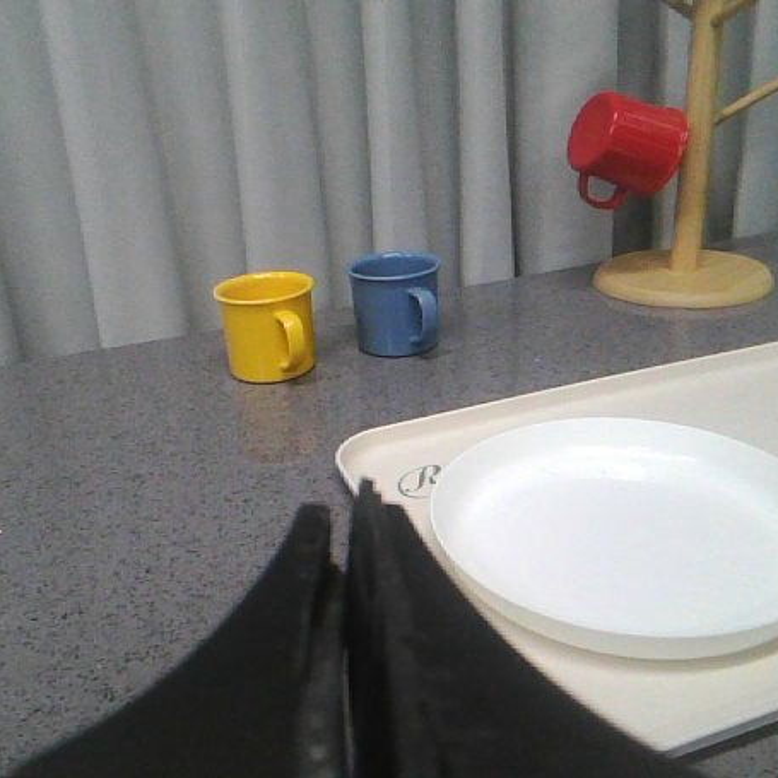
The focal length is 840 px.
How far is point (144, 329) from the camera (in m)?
0.75
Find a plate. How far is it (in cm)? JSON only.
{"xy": [624, 537], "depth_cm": 40.6}
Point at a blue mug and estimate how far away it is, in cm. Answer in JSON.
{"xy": [394, 282], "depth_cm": 63.5}
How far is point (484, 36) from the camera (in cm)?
74.3
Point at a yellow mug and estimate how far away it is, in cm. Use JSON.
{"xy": [269, 303], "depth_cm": 60.4}
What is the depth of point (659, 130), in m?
0.67
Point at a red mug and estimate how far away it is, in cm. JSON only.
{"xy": [630, 141], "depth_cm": 67.2}
